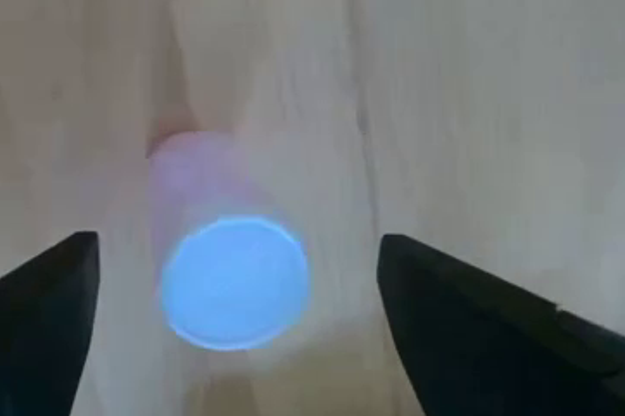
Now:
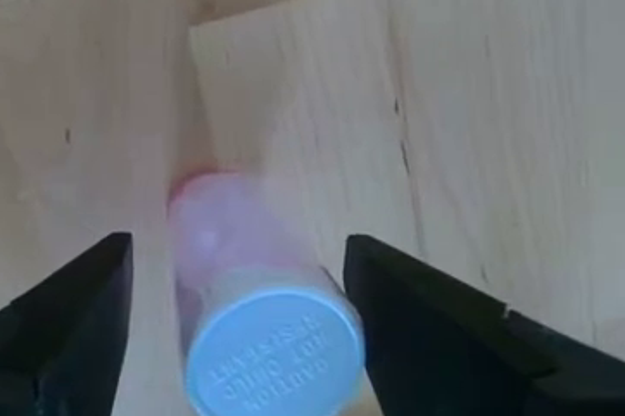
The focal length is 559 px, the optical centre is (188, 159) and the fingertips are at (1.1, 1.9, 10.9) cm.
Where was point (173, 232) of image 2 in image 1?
[152, 183]
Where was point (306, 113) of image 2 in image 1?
[276, 82]
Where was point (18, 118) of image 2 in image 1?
[11, 73]
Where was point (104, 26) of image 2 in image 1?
out of view
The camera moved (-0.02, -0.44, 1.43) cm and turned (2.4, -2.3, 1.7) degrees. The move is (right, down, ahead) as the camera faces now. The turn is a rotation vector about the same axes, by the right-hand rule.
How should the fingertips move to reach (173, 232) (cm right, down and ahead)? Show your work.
Same point in image 1: (152, 183)
Lens distortion: small
With the camera's turn undone = (152, 183) rotated by (-2.4, 2.3, -1.7) degrees = (175, 207)
Parallax in y = 207 - 232 = -25 px
Pixels from centre = 207 - 159 = 48 px
Depth = (focal length · move down - pixels from centre · move ahead) / parallax = (559 · (-0.44) - 48 · 1.43) / (-25) = (-245.96 - 68.64) / (-25) = -314.6 / (-25) = 12.6 cm
Right of the camera = (x - centre x) · depth / focal length = (173 - 188) · 12.6 / 559 = -0.3 cm
Down from the camera = (y - centre y) · depth / focal length = (232 - 159) · 12.6 / 559 = 1.6 cm
From the fingertips = (right, down, depth) - fingertips = (-0.3, 1.6, 12.6) - (1.1, 1.9, 10.9) = (-1.4, -0.3, 1.7) cm
Would closing now pinch that exact spot? no
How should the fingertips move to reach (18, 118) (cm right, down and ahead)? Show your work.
Same point in image 1: (11, 73)
Lens distortion: small
With the camera's turn undone = (11, 73) rotated by (-2.4, 2.3, -1.7) degrees = (34, 103)
Parallax in x = 34 - 18 = 16 px
Pixels from centre = 34 - 188 = -154 px
Depth = (focal length · move right - pixels from centre · move ahead) / parallax = (559 · (-0.02) - (-154) · 1.43) / 16 = (-11.18 - (-220.22)) / 16 = 209.04 / 16 = 13.1 cm
Right of the camera = (x - centre x) · depth / focal length = (18 - 188) · 13.1 / 559 = -4.0 cm
Down from the camera = (y - centre y) · depth / focal length = (118 - 159) · 13.1 / 559 = -1.0 cm
From the fingertips = (right, down, depth) - fingertips = (-4.0, -1.0, 13.1) - (1.1, 1.9, 10.9) = (-5.1, -2.9, 2.2) cm
Would closing now pinch that exact spot? no
